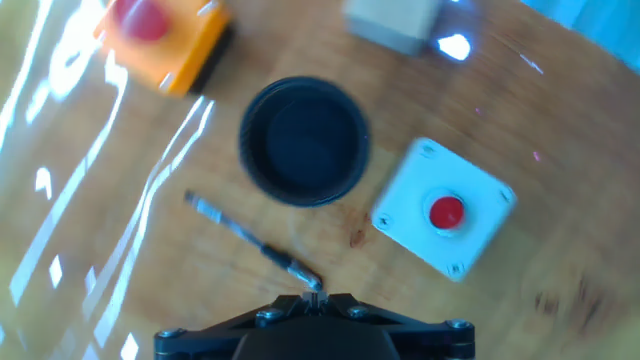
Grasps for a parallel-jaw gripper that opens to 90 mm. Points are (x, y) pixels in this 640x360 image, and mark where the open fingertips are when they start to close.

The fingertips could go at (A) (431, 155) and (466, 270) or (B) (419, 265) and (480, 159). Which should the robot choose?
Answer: B

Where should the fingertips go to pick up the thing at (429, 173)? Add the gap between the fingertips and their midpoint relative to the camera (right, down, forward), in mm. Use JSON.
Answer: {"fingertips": [[409, 256], [471, 155]], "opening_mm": 86, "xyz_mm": [85, 22, 328]}

